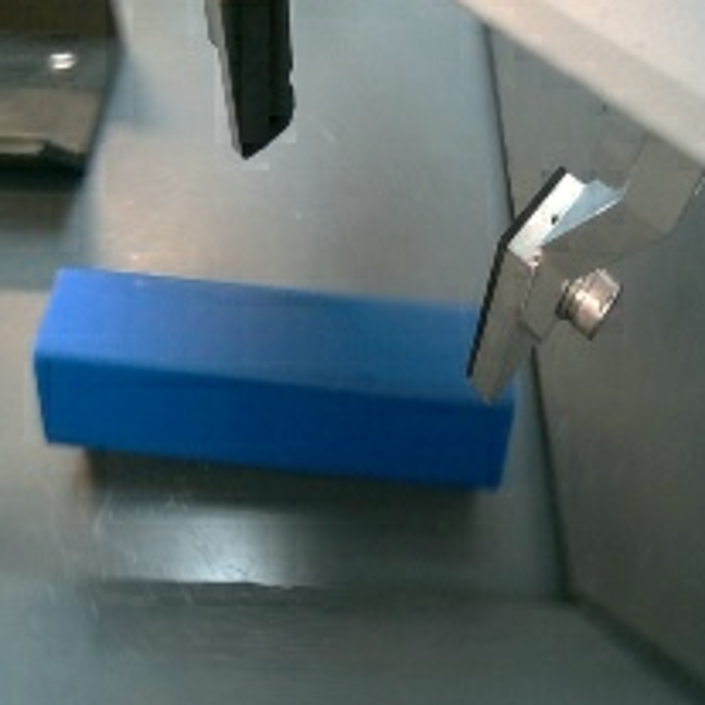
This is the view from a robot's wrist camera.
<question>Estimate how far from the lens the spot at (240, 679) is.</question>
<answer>That's 13.9 cm.</answer>
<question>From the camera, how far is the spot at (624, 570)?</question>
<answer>16.7 cm from the camera.</answer>
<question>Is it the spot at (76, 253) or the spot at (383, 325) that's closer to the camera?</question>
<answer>Closer: the spot at (383, 325)</answer>
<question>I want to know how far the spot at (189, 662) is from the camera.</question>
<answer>Close to 14.3 cm.</answer>
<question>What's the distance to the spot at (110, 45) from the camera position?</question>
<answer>That's 28.1 cm.</answer>
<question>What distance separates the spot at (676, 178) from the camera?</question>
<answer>About 8.9 cm from the camera.</answer>
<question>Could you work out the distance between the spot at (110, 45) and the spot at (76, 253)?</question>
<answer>I get 10.4 cm.</answer>
